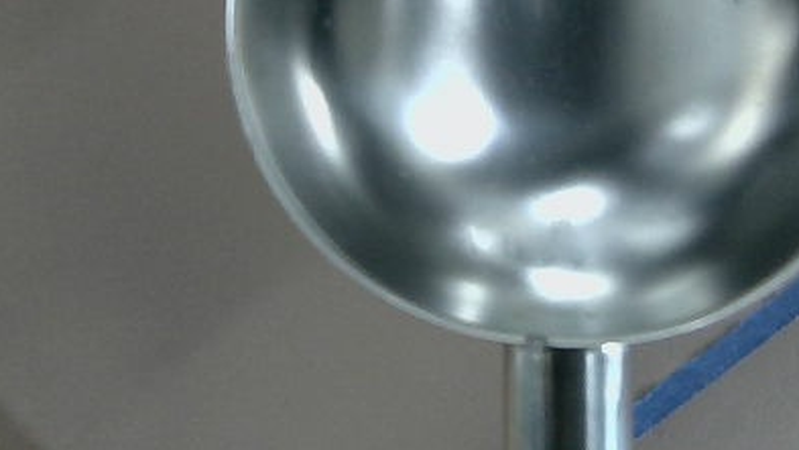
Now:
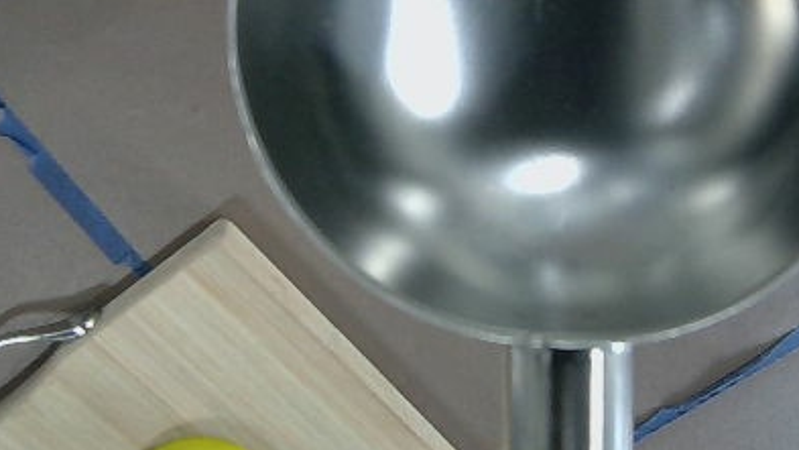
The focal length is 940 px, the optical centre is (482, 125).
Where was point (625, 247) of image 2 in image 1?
moved
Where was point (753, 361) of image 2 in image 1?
out of view
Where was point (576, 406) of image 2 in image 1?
moved
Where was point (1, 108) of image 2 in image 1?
out of view
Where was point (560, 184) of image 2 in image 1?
moved
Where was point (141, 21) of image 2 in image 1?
out of view
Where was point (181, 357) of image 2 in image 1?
out of view
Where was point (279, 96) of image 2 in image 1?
moved
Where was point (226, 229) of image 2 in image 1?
out of view
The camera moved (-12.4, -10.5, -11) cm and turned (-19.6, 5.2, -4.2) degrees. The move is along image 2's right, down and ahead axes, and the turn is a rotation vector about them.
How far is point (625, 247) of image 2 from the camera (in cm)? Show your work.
Same point in image 1: it moved, so can't triangulate
Estimated depth ≈ 11.5 cm
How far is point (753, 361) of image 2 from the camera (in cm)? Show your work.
Same point in image 1: out of view, so can't triangulate
Estimated depth ≈ 42.2 cm
